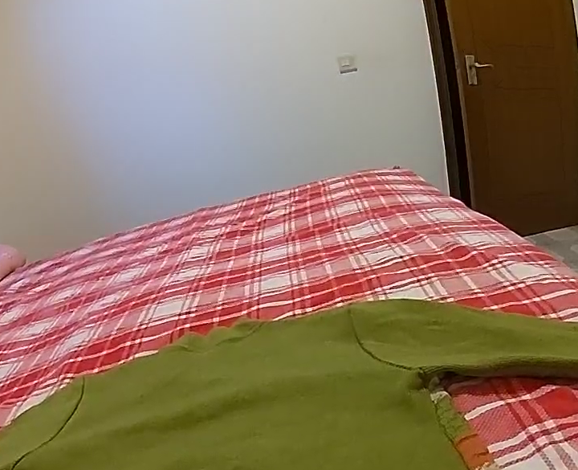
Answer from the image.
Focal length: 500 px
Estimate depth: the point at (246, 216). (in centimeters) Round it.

131 cm

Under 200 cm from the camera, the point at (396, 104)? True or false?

false

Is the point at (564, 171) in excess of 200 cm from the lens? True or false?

true

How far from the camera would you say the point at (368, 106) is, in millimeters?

2434 mm

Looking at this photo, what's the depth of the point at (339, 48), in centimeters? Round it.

236 cm

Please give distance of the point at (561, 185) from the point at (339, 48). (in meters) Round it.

1.40 m

